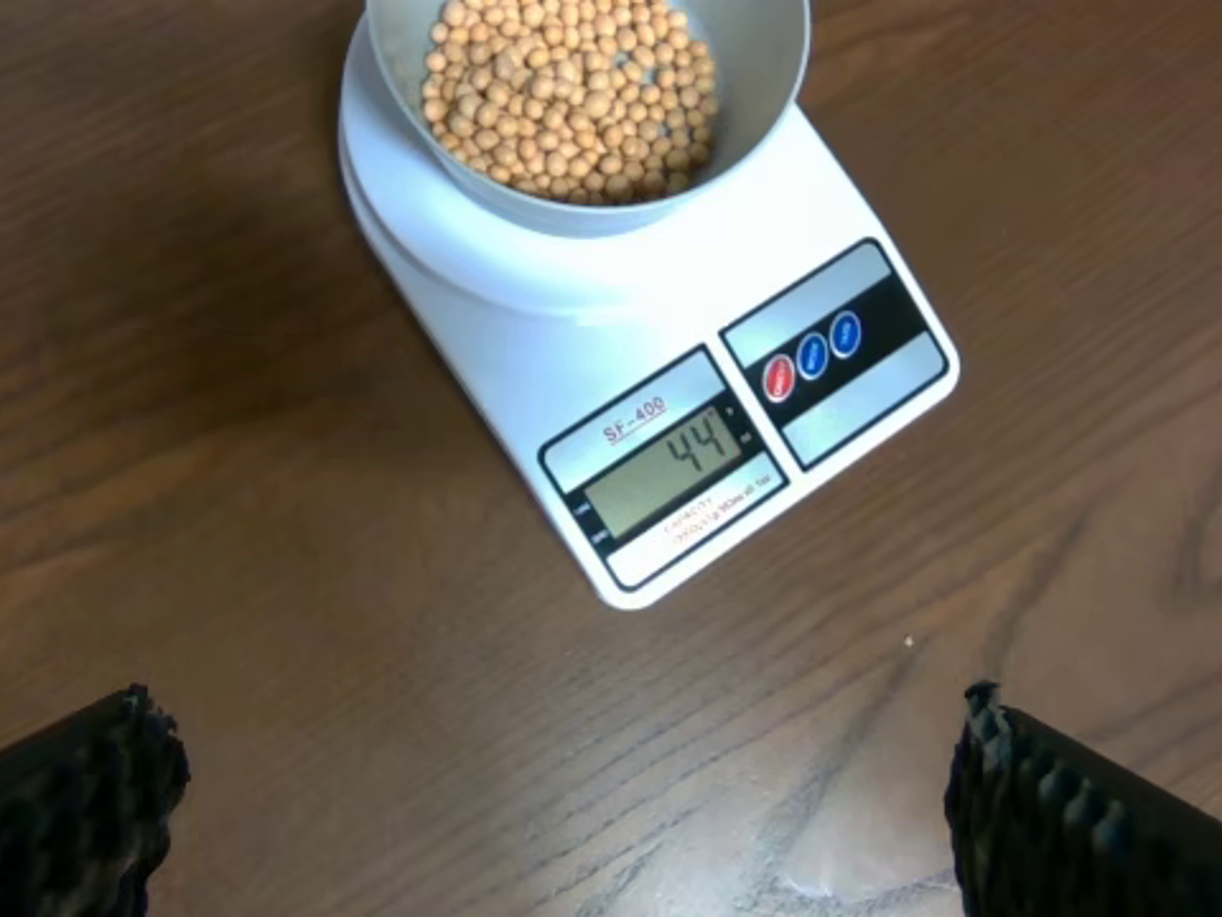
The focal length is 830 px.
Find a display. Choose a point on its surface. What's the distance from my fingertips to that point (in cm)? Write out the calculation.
Where the fingertips would meet: pixel (563, 752), depth ≈ 9.5 cm
Display: pixel (681, 459), depth ≈ 27.1 cm
Forward = object depth - fingertip depth = 27.1 - 9.5 = 17.6 cm
Right of the fingertips ≈ 3.7 cm
Down from the fingertips ≈ -3.4 cm
Distance = √(forward² + right² + down²) = √(17.6² + 3.7² + (-3.4)²) = 18.3 cm
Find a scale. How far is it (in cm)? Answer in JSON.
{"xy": [693, 357], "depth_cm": 27.3}
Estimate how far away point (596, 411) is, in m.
0.267
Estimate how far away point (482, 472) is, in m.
0.282
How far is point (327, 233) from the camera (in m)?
0.289
